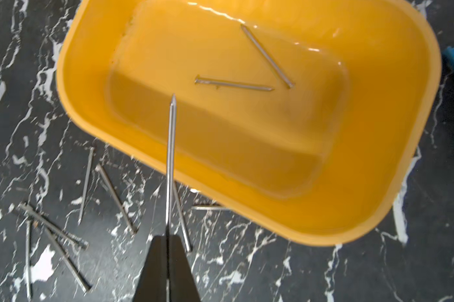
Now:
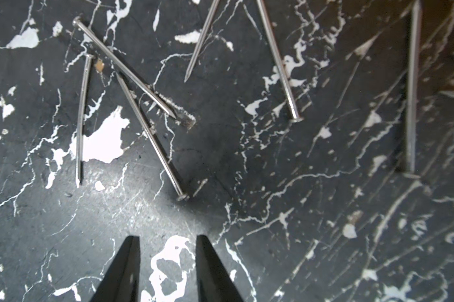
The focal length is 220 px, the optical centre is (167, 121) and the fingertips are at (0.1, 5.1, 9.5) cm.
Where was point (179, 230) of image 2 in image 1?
out of view
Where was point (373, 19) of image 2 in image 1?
[157, 178]
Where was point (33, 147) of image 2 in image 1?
[2, 280]
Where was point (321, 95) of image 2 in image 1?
[144, 218]
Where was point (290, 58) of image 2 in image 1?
[126, 203]
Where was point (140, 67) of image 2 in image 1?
[56, 221]
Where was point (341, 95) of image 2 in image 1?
[152, 216]
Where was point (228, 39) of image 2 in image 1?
[97, 198]
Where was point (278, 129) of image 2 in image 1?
[129, 240]
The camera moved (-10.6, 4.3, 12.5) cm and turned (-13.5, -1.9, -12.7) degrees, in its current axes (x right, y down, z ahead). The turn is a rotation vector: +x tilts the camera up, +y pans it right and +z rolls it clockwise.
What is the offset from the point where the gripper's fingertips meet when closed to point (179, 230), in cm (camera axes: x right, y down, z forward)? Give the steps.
Same point in image 1: out of view, so can't triangulate
Estimated depth ≈ 12.7 cm
Right of the camera ≈ 0.7 cm
Down from the camera ≈ 5.9 cm
Offset = (right, down, depth) − fingertips = (0.7, 5.9, 12.7) − (0.1, 5.1, 9.5) = (0.6, 0.8, 3.2) cm
Between the fingers? no
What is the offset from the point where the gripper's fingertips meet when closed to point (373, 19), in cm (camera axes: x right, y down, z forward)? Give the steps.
Same point in image 1: (157, 178)
Lens distortion: small
With the camera's turn undone = (157, 178) rotated by (13.5, 1.9, 12.7) degrees = (158, 123)
Shift in x = 158 − 373 = -215 px
Pixels from centre = 158 − 167 = -9 px
Depth = (focal length × move right − pixels from centre × move ahead) / shift = (220 × (-10.6) − (-9) × 12.5) / (-215) = (-2332 − (-112.5)) / (-215) = -2219.5 / (-215) = 10.3 cm
Right of the camera ≈ 9.7 cm
Down from the camera ≈ -4.5 cm
Offset = (right, down, depth) − fingertips = (9.7, -4.5, 10.3) − (0.1, 5.1, 9.5) = (9.6, -9.6, 0.8) cm
Between the fingers? no
